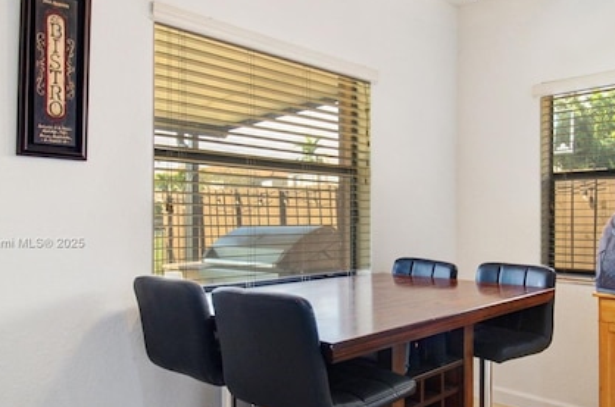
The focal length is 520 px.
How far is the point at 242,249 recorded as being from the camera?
2.53m

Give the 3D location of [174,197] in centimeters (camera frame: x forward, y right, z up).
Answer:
(233, -57, 2)

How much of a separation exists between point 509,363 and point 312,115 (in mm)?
2143

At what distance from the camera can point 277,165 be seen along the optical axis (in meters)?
2.72

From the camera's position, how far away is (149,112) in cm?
224

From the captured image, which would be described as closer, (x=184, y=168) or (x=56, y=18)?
(x=56, y=18)

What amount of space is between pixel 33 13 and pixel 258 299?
1.33 metres

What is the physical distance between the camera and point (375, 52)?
3213 mm

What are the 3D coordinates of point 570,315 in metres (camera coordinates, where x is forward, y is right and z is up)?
(3.10, 1.68, -0.71)

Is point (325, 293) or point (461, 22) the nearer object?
point (325, 293)

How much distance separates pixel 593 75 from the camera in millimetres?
3056

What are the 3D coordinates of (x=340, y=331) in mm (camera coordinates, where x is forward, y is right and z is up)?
(1423, 94, -359)

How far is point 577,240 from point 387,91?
1548mm

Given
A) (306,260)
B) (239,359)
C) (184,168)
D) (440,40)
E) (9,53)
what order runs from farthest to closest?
(440,40), (306,260), (184,168), (9,53), (239,359)

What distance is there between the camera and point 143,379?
7.05 ft

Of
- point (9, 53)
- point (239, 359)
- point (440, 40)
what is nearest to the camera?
point (239, 359)

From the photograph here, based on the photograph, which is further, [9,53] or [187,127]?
[187,127]

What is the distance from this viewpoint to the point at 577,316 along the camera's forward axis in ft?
10.1

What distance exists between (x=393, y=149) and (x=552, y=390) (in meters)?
1.88

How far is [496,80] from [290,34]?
1.63 metres

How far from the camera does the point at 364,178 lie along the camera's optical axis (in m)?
3.15

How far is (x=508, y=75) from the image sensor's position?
138 inches

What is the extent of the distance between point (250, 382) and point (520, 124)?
2.73m
